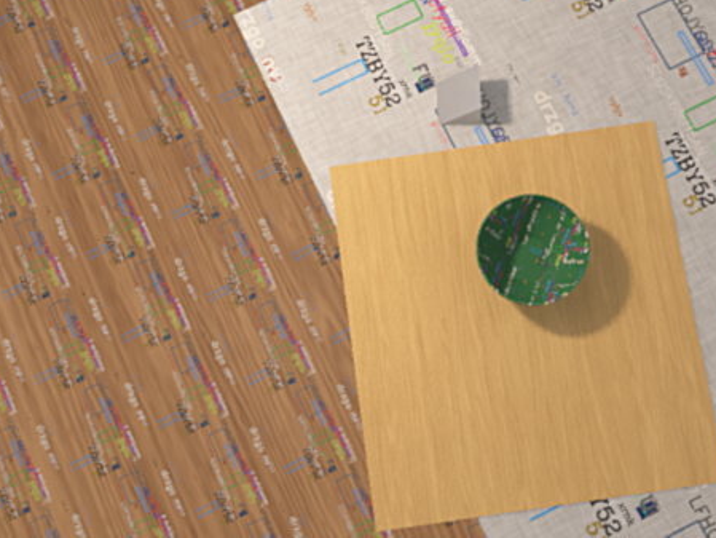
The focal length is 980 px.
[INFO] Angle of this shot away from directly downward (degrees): 12
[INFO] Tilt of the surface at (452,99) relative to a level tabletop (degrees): 48
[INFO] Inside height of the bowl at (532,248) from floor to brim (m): 0.06
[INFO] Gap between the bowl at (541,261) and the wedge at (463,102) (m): 0.11
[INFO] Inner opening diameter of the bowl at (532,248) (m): 0.12
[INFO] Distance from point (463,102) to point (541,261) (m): 0.20
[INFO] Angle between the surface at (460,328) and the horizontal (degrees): 0
